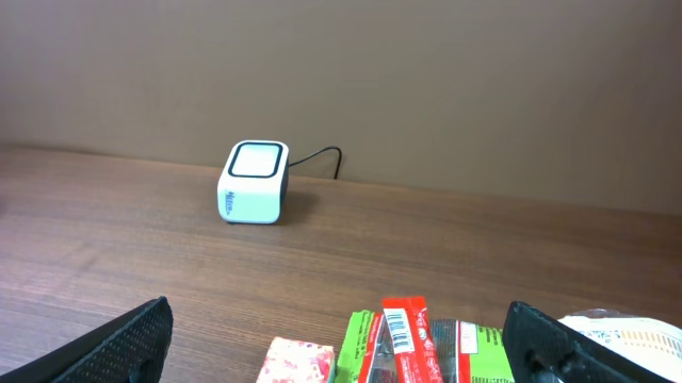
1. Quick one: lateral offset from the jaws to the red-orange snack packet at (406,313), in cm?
5.1 to the right
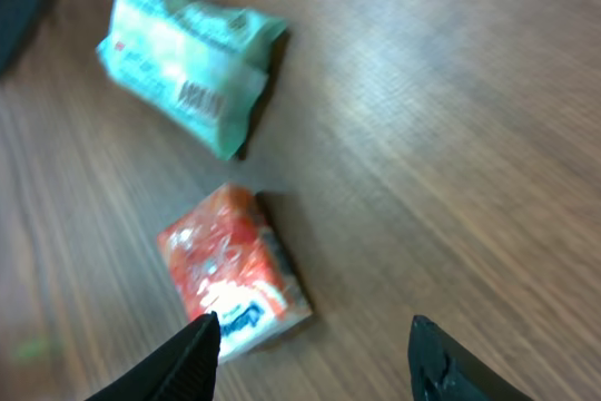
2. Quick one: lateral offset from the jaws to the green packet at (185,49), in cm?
7.0 to the left
